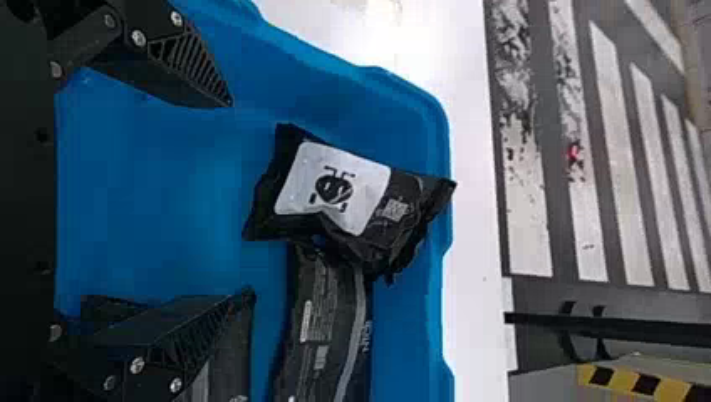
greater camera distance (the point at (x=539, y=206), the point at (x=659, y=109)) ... The point at (x=659, y=109)
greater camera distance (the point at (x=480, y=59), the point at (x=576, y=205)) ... The point at (x=576, y=205)
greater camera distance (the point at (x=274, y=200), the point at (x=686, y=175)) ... The point at (x=686, y=175)
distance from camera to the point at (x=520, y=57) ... 2.19 metres
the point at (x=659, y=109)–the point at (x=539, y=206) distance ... 3.13 metres
